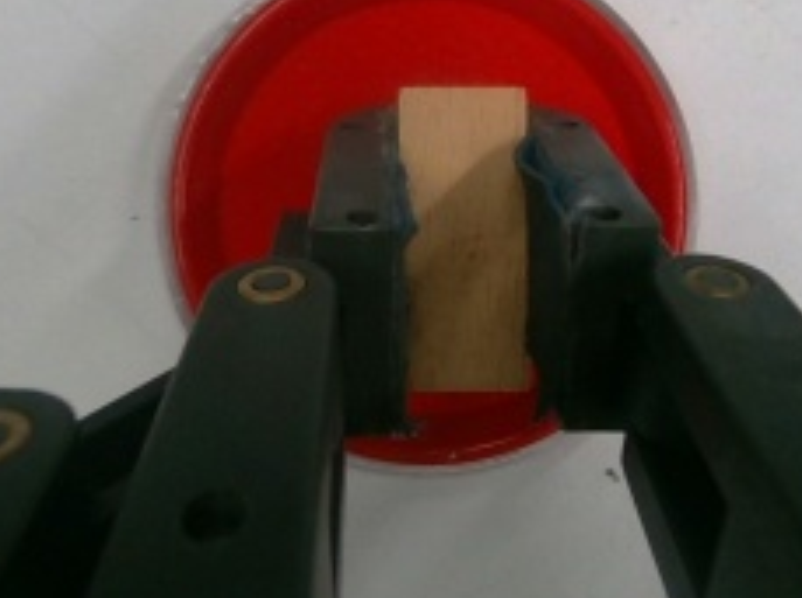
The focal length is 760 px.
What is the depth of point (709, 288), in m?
0.076
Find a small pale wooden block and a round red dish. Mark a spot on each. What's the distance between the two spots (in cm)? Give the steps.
Small pale wooden block: at (460, 124), depth ≈ 9.6 cm
Round red dish: at (415, 12), depth ≈ 11.2 cm
Gap across the image ≈ 2.0 cm
Depth gap = 11.2 − 9.6 = 1.6 cm
Straight-line distance = √(gap across the image² + depth gap²) = √(2.0² + 1.6²) = 2.6 cm
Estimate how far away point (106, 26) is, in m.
0.123
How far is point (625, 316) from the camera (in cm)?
8.2
